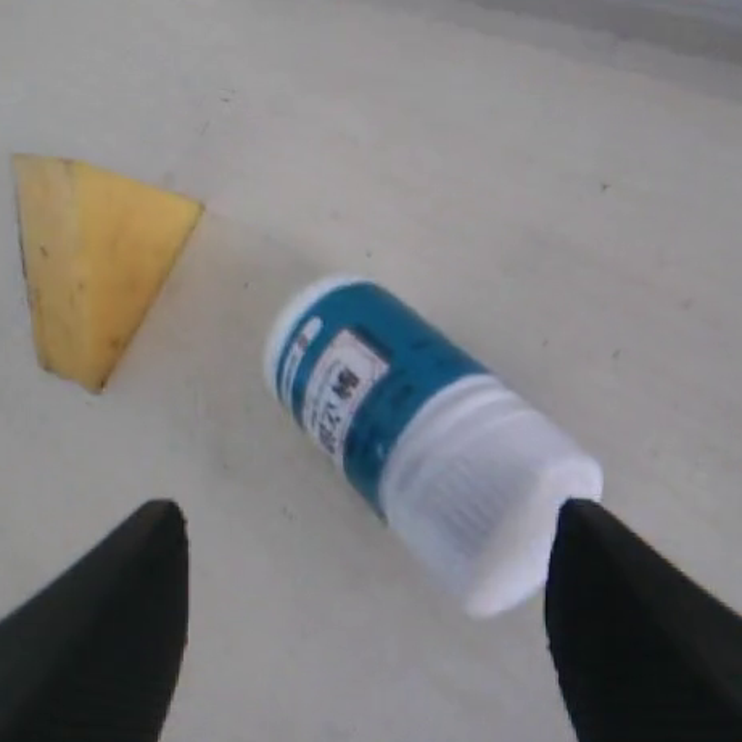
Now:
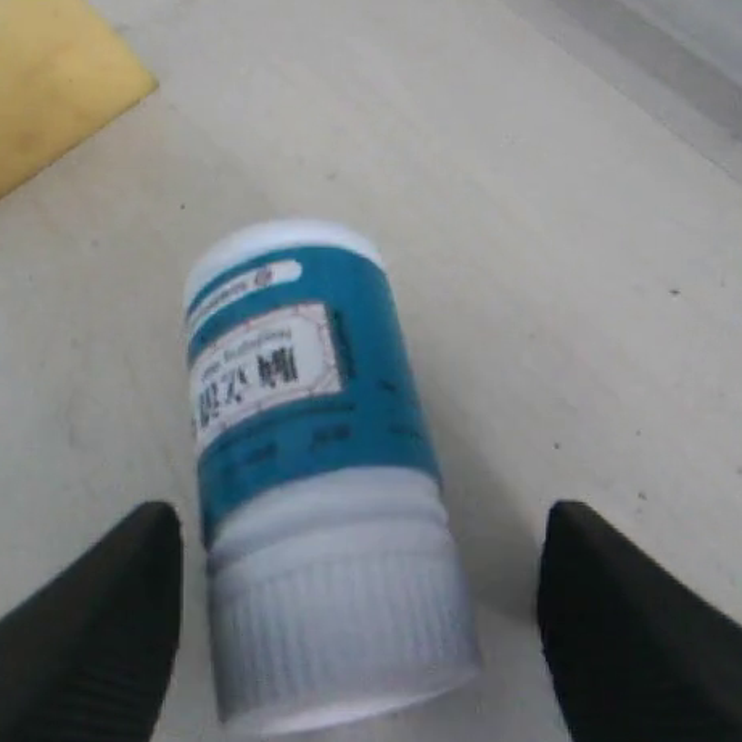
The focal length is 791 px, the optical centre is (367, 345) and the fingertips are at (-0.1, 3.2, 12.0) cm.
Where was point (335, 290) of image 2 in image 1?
[348, 316]
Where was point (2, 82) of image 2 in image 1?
[99, 257]
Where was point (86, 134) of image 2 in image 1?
[170, 263]
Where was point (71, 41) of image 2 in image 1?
[130, 207]
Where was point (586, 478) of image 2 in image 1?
[575, 359]
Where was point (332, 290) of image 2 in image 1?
[346, 318]
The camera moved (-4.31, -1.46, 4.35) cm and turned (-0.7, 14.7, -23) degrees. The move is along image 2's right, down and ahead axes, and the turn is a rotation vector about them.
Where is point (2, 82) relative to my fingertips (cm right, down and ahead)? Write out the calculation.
Match in image 1: (99, 257)
Lens distortion: small
Without the rotation = (99, 257) rotated by (0.7, -14.7, 23) degrees = (-81, 82)
Disparity in x = -81 − 2 = -83 px
Pixels from centre = -81 − 367 = -448 px
Depth = (focal length × move right − pixels from centre × move ahead) / disparity = (791 × (-4.31) − (-448) × 4.35) / (-83) = (-3409.21 − (-1948.8)) / (-83) = -1460.41 / (-83) = 17.6 cm
Right of the camera = (x − centre x) × depth / focal length = (2 − 367) × 17.6 / 791 = -8.1 cm
Down from the camera = (y − centre y) × depth / focal length = (82 − 345) × 17.6 / 791 = -5.9 cm
From the fingertips = (right, down, depth) − fingertips = (-8.1, -5.9, 17.6) − (-0.1, 3.2, 12.0) = (-8.0, -9.1, 5.6) cm
Would the fingertips close on that exact spot? no
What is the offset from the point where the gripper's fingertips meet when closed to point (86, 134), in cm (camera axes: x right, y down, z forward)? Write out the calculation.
Match in image 1: (170, 263)
Lens distortion: small
Without the rotation = (170, 263) rotated by (0.7, -14.7, 23) degrees = (-3, 124)
Disparity in x = -3 − 86 = -89 px
Pixels from centre = -3 − 367 = -370 px
Depth = (focal length × move right − pixels from centre × move ahead) / disparity = (791 × (-4.31) − (-370) × 4.35) / (-89) = (-3409.21 − (-1609.5)) / (-89) = -1799.71 / (-89) = 20.2 cm
Right of the camera = (x − centre x) × depth / focal length = (86 − 367) × 20.2 / 791 = -7.2 cm
Down from the camera = (y − centre y) × depth / focal length = (134 − 345) × 20.2 / 791 = -5.4 cm
From the fingertips = (right, down, depth) − fingertips = (-7.2, -5.4, 20.2) − (-0.1, 3.2, 12.0) = (-7.1, -8.6, 8.2) cm
Would the fingertips close on that exact spot? no
